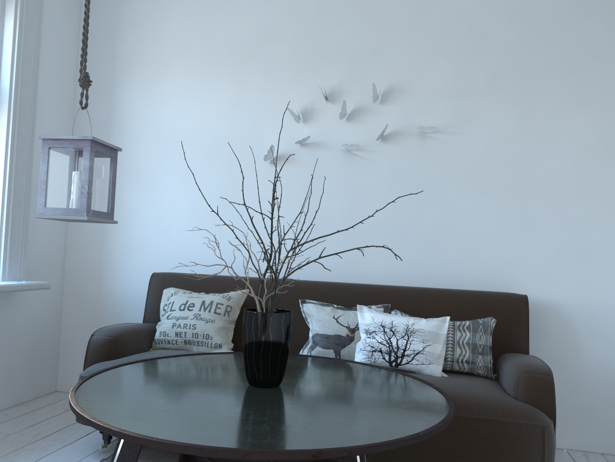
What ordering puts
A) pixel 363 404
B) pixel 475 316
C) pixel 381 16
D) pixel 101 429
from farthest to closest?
pixel 381 16 → pixel 475 316 → pixel 363 404 → pixel 101 429

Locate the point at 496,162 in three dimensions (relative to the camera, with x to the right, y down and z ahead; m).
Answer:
(1.07, -0.44, 3.02)

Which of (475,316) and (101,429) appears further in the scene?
(475,316)

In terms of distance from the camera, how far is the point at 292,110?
3281mm

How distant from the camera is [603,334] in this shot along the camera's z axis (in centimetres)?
287

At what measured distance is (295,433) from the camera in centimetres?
142

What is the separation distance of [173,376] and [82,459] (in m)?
0.84

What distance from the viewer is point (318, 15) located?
3.27 meters

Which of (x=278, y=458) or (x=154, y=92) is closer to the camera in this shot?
(x=278, y=458)

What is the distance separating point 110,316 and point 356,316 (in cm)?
174

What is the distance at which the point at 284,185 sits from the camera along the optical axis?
327 cm

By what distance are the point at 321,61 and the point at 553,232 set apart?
168 centimetres

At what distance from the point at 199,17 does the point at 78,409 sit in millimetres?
2711

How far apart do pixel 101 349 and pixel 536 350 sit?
7.53ft

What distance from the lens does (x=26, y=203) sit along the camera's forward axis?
3.11m

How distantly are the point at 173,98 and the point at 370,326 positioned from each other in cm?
198

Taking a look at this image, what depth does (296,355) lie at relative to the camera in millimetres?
2529

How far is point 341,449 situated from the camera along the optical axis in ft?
4.29

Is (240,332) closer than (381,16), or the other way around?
(240,332)

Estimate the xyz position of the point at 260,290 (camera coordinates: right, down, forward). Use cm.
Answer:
(-17, 19, 198)

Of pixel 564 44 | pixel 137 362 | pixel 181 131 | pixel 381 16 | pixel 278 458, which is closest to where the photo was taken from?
pixel 278 458

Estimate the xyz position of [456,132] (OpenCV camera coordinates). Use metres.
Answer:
(0.86, -0.63, 3.07)

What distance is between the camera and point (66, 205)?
2038 millimetres
